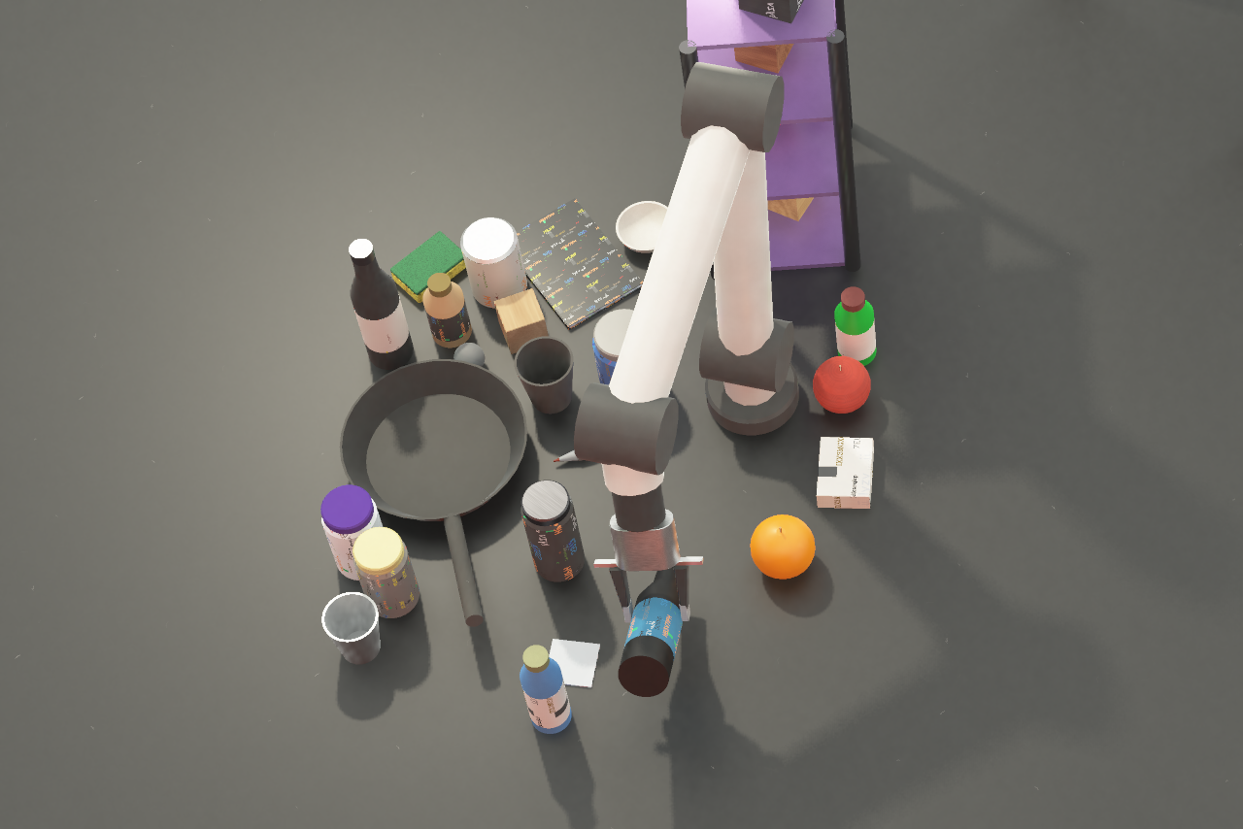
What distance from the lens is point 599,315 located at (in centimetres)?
425.9

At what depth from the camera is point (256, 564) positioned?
410.9 cm

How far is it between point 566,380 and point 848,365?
0.35 m

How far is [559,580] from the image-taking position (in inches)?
159.01

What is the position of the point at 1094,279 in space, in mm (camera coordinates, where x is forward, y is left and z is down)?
(4209, -610, -175)

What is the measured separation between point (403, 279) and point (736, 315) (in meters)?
0.54

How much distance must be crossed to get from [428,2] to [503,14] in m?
0.11

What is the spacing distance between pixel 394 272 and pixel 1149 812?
4.027 ft

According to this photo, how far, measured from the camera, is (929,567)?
13.144 feet

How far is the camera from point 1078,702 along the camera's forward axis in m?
3.89

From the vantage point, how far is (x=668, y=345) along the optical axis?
3712 mm

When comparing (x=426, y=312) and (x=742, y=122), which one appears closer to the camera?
(x=742, y=122)

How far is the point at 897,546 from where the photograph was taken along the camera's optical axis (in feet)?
13.21

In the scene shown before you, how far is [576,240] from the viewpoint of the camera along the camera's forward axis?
14.160 ft

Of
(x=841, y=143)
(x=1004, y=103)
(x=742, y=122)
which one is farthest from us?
(x=1004, y=103)

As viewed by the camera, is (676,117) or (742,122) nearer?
(742,122)

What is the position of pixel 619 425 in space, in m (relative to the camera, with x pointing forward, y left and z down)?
(3.701, 0.003, 0.013)
